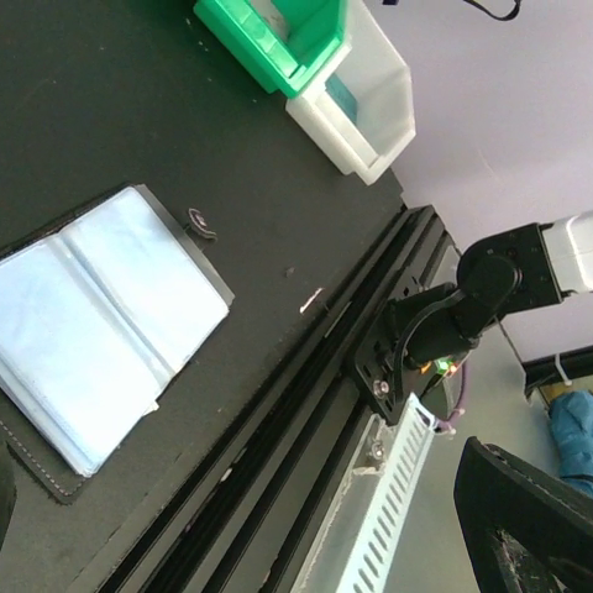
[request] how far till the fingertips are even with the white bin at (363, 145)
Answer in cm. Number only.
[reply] 42.1
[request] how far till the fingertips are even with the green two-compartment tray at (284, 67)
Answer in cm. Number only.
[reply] 39.6
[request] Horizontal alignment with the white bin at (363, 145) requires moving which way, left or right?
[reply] right
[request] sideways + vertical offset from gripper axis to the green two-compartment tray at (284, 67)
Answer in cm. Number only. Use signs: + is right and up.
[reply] (3.9, 7.3)
